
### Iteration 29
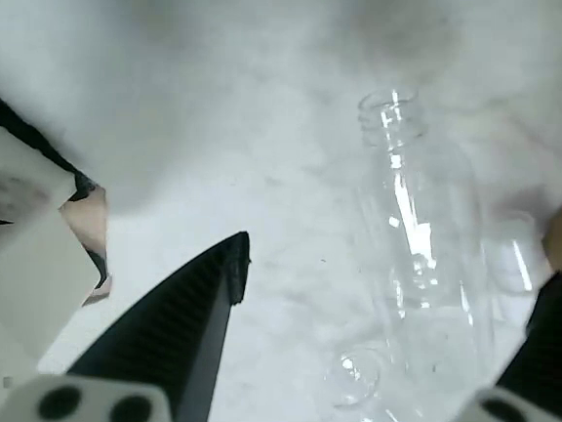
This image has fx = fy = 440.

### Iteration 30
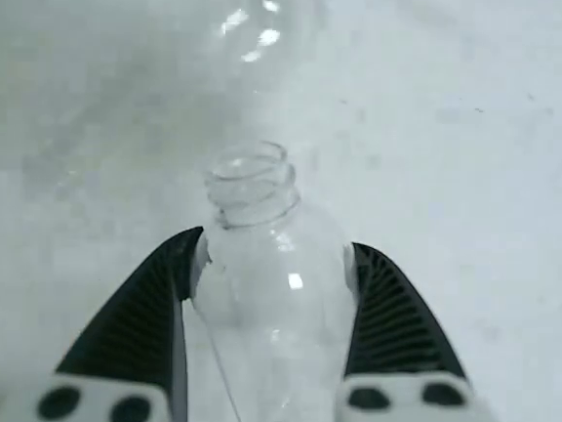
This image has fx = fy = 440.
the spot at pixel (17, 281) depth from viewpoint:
18 centimetres.
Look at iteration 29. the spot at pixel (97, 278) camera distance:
21 centimetres.
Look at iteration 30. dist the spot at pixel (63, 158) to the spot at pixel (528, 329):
21 centimetres.
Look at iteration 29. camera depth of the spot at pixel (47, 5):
16 centimetres.
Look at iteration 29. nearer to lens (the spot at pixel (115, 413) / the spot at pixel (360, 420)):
The spot at pixel (115, 413).
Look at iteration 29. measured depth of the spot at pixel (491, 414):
7 centimetres.
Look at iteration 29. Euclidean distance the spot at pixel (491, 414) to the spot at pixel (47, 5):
19 centimetres.
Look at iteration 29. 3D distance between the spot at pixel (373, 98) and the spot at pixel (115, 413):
13 centimetres.
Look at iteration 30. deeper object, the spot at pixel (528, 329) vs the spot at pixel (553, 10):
The spot at pixel (528, 329).
